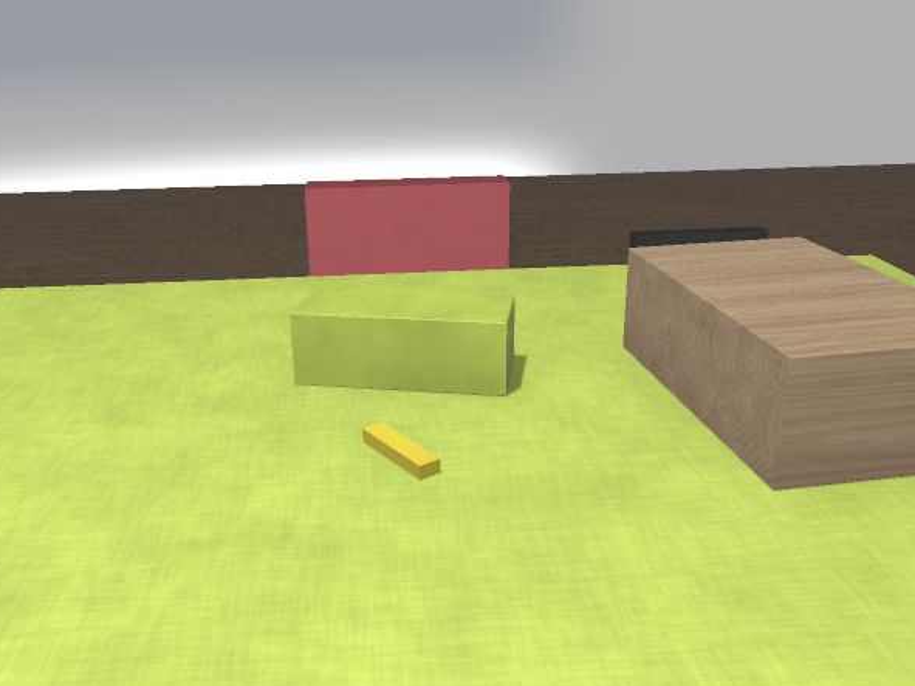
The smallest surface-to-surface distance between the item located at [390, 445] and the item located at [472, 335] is 0.077 meters.
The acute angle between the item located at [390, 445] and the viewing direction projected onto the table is 38°.
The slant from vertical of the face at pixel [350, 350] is 0°.
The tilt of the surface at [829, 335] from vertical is 90°.
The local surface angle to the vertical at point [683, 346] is 0°.
